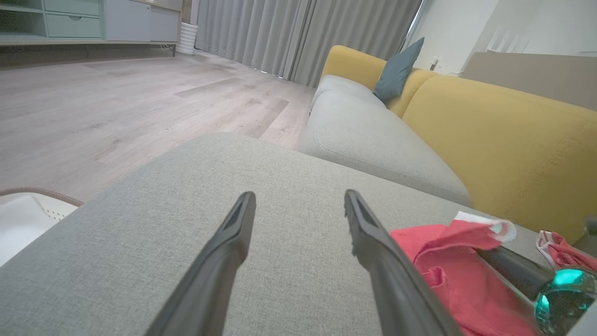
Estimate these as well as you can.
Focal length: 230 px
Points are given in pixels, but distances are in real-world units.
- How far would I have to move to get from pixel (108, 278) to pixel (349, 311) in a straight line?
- The distance is about 21.9 cm.
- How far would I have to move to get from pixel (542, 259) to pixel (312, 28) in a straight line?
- The distance is about 373.8 cm.
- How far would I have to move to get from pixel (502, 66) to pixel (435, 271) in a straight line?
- The distance is about 163.4 cm.
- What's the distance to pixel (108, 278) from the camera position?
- 19.0 cm from the camera.
